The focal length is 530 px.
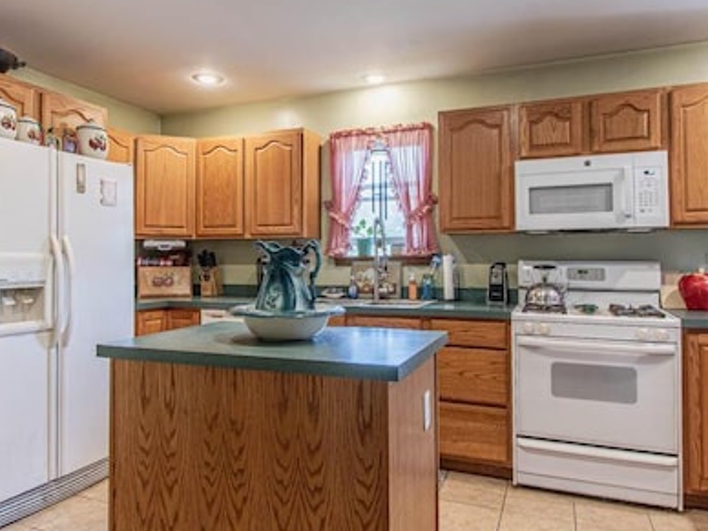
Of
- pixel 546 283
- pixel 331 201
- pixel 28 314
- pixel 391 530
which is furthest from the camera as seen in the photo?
pixel 331 201

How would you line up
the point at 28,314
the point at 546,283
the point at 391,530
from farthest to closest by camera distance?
the point at 546,283 → the point at 28,314 → the point at 391,530

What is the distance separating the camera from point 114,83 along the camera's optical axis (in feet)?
12.2

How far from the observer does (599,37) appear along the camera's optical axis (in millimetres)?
3050

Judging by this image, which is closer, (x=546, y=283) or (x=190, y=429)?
(x=190, y=429)

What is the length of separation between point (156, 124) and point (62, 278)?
230cm

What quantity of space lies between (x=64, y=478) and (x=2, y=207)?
1417 millimetres

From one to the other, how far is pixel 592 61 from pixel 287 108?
2.16 meters

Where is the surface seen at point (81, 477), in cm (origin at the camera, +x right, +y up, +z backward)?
(-146, -113, -282)

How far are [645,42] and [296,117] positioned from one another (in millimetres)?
2357

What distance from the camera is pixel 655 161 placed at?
291 cm

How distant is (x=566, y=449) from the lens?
2801 mm

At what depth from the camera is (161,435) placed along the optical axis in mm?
1564

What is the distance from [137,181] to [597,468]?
3450 mm

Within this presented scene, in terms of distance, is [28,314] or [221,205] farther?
[221,205]

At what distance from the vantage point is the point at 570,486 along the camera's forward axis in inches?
111

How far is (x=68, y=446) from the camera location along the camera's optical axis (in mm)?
2709

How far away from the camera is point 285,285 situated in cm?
165

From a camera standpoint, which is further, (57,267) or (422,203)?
(422,203)

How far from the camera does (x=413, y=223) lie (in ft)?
12.2

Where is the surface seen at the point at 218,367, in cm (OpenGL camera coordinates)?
(-39, -29, -150)

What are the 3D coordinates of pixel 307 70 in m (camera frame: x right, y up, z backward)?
(-0.31, 1.31, -3.49)

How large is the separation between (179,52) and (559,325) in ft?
8.83
